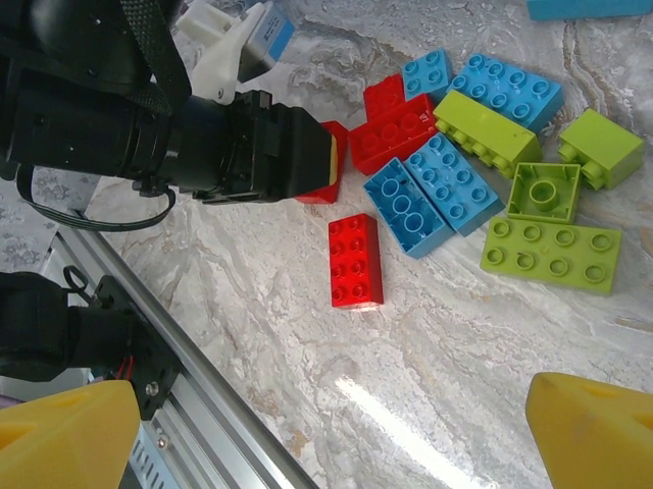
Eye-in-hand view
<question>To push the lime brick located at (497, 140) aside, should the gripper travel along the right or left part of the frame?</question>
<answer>right</answer>
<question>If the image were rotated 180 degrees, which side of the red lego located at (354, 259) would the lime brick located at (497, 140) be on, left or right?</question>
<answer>left</answer>
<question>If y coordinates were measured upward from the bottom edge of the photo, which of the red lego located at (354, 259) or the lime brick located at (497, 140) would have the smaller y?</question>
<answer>the red lego</answer>
